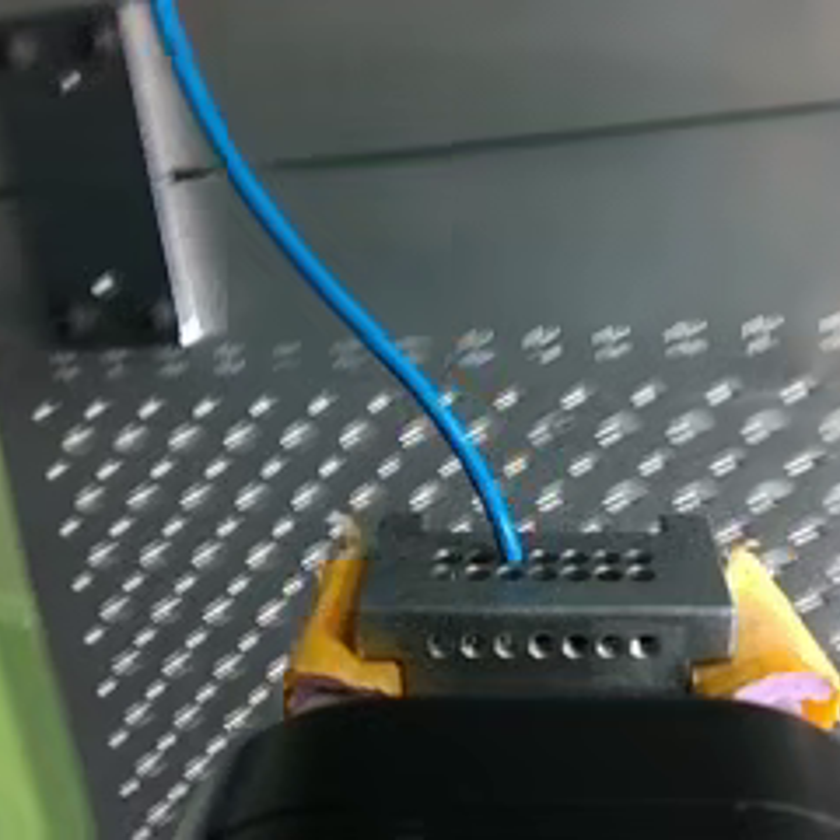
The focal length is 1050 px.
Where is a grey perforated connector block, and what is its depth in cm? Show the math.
Pixel: (589, 621)
Endpoints: (362, 604), (729, 609)
Span in the image = √((729 − 362)² + (609 − 604)²) = 367 px
True span ≈ 3.9 cm
Distance from the camera = focal length × true span / span in the image = 1050 × 3.9 / 367 = 11.2 cm
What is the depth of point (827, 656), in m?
0.294
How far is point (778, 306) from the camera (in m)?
0.272
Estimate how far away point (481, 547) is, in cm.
12.3
